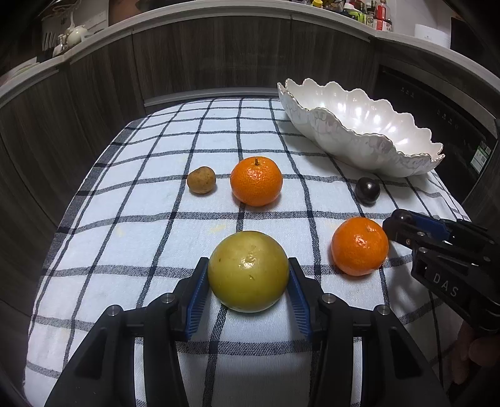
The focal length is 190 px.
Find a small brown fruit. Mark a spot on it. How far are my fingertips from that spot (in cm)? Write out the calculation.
Where the fingertips would meet: at (247, 263), depth ≈ 13.1 cm
Small brown fruit: at (201, 180), depth ≈ 16.8 cm
Forward = object depth − fingertip depth = 16.8 − 13.1 = 3.7 cm
Right of the fingertips ≈ -4.1 cm
Down from the fingertips ≈ -6.5 cm
Straight-line distance = √(forward² + right² + down²) = √(3.7² + (-4.1)² + (-6.5)²) = 8.5 cm
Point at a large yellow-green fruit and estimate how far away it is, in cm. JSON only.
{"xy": [248, 270], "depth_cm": 8.8}
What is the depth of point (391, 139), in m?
0.269
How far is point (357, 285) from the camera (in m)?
0.120
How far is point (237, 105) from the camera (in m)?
0.341
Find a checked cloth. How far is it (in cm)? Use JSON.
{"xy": [140, 219], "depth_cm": 15.7}
